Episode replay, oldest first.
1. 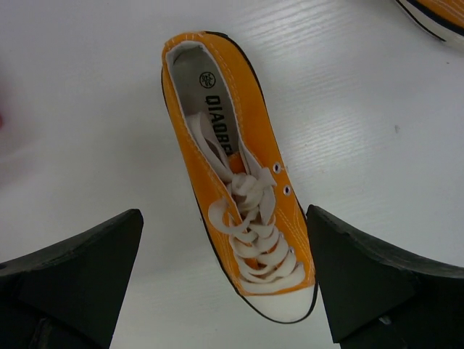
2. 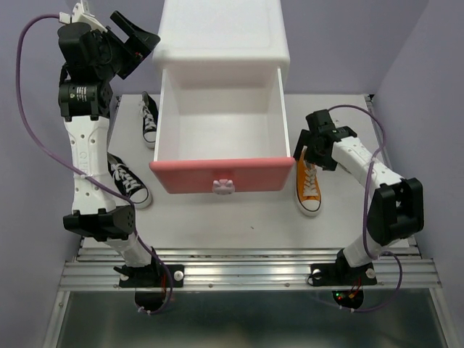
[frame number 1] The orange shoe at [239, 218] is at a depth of eighteen centimetres.
